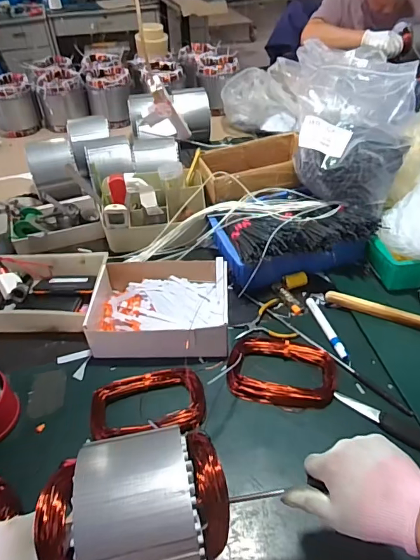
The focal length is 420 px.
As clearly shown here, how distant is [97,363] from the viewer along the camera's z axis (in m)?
0.750

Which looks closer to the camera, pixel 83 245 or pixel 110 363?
pixel 110 363

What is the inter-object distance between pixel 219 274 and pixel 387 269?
0.332 metres

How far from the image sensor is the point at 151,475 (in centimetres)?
38.6

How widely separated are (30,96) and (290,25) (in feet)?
5.260

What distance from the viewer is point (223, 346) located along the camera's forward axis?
2.356 feet

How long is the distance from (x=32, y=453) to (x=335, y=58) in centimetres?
132.5

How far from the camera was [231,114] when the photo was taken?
1462 mm

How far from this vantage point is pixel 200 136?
4.533ft

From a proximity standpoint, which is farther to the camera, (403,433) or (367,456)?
(403,433)

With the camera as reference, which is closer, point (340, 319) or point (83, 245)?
point (340, 319)

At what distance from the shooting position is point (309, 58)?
1312 mm

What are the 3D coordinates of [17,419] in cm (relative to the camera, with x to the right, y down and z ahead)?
(-30.8, 22.3, 66.7)

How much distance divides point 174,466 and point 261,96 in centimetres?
138.4

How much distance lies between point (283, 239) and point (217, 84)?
961 millimetres

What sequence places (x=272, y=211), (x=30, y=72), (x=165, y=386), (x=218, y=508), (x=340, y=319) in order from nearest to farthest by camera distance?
1. (x=218, y=508)
2. (x=165, y=386)
3. (x=340, y=319)
4. (x=272, y=211)
5. (x=30, y=72)

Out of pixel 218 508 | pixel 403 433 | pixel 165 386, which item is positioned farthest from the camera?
pixel 165 386

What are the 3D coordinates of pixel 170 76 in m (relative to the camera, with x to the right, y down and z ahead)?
(-0.134, -0.698, 1.433)

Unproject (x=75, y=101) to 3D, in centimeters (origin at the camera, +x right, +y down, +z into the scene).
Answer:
(-46.9, -61.9, 145.1)

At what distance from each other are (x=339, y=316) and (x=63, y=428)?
1.711ft

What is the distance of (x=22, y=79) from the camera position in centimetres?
143.7

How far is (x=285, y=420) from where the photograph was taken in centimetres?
63.3

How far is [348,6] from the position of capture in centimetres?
188.3
